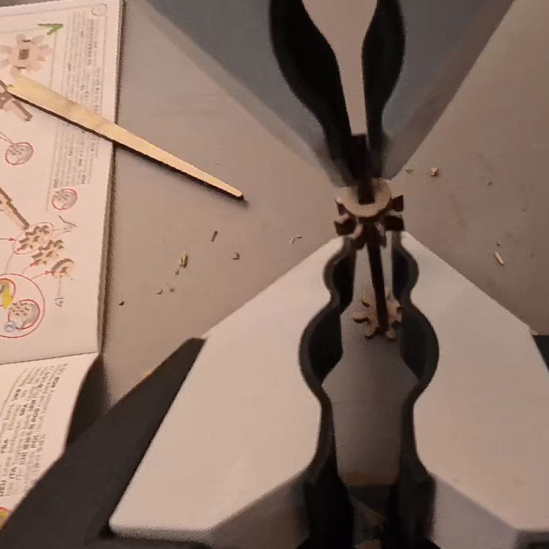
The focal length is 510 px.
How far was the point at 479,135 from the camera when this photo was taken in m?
0.177

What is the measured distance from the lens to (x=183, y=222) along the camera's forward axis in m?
0.188

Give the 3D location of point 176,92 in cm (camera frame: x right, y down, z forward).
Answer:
(-3.4, -7.0, 21.0)

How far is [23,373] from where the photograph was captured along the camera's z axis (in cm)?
17.2

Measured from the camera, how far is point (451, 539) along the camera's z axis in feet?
0.219

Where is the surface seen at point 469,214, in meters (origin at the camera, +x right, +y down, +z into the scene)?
(0.067, -0.021, 0.167)

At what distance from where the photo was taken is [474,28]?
0.207ft

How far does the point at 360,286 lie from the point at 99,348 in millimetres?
84

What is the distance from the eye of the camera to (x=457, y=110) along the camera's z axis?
183 millimetres

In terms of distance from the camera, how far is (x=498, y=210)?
0.165 m

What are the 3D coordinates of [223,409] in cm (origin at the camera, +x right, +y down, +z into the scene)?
(-0.7, 2.1, 8.4)

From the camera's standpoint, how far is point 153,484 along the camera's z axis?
74 millimetres

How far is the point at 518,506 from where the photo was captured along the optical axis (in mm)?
61
